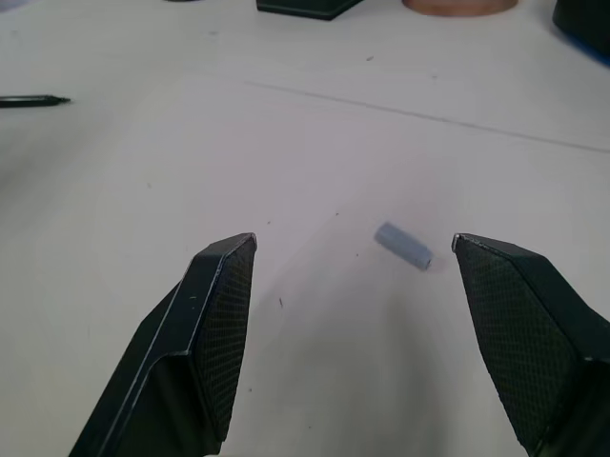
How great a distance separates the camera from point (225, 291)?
73mm

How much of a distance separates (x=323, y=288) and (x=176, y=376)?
0.13 meters

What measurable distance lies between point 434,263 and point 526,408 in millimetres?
125

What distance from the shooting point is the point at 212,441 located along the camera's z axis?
0.07 m

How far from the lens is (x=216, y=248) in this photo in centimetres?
8.4

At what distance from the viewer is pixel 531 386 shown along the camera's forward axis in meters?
0.07

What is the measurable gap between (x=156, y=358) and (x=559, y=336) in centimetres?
6.4

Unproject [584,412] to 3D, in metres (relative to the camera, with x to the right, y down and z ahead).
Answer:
(0.044, 0.029, 0.058)

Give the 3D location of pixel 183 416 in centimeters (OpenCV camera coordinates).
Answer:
(-1.9, 3.1, 6.1)

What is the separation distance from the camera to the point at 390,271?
18.8 cm

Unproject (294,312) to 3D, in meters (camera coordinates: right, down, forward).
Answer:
(-0.002, 0.039, 0.175)

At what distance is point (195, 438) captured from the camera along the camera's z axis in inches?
2.54

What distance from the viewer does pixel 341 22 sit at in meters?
0.46

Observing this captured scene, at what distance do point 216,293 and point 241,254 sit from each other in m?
0.02

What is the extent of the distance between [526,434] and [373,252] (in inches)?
5.25

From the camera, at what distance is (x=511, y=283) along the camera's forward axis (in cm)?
7.3

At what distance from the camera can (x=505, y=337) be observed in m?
0.07

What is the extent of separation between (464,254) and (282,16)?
486 millimetres
